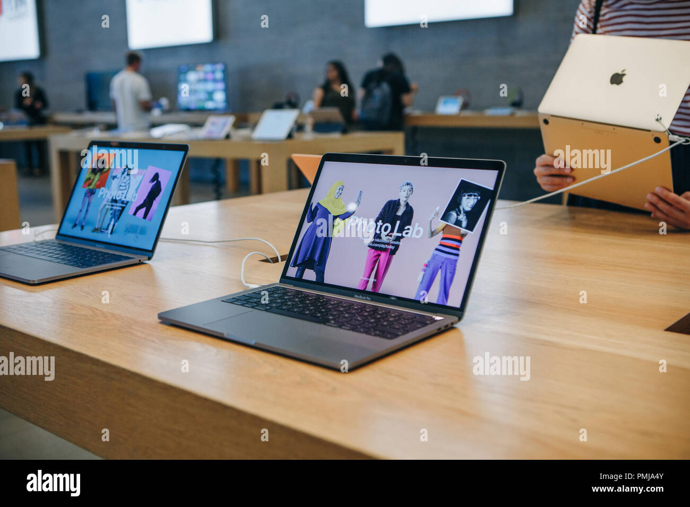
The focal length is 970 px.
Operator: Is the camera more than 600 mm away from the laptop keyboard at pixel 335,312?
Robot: Yep
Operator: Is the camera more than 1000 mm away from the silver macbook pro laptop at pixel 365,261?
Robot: Yep
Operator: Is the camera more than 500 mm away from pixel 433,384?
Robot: Yep
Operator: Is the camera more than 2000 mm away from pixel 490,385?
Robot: Nope
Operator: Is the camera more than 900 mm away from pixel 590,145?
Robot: Yep
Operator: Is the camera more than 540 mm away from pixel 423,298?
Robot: Yep
